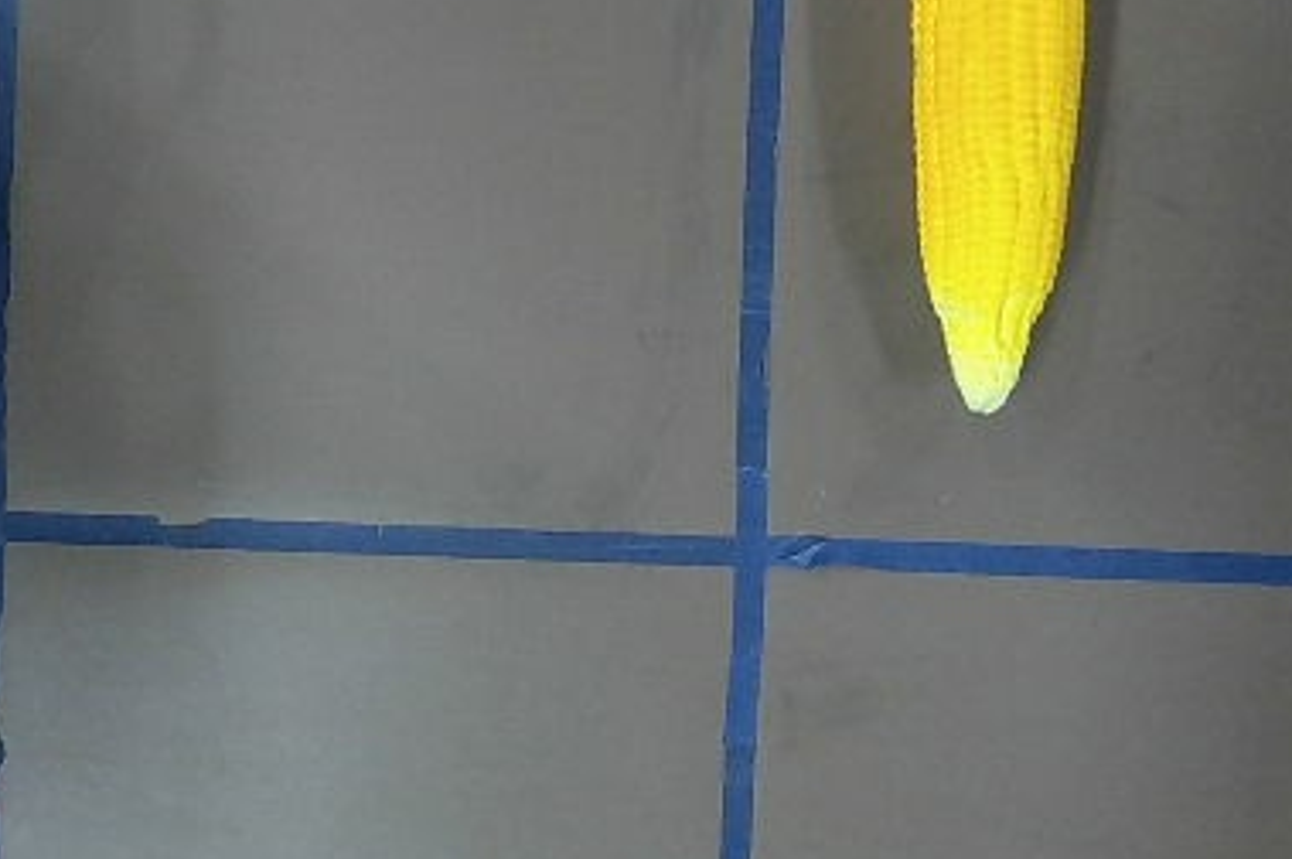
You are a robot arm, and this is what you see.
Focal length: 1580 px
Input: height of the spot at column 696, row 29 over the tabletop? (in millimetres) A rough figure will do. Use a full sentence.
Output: The spot at column 696, row 29 is 0 mm above the tabletop.
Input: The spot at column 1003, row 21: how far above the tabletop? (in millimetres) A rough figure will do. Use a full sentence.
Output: Relative to the tabletop, the height of the spot at column 1003, row 21 is 44 mm.
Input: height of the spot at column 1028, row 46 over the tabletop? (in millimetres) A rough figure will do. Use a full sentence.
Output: The spot at column 1028, row 46 is 44 mm above the tabletop.
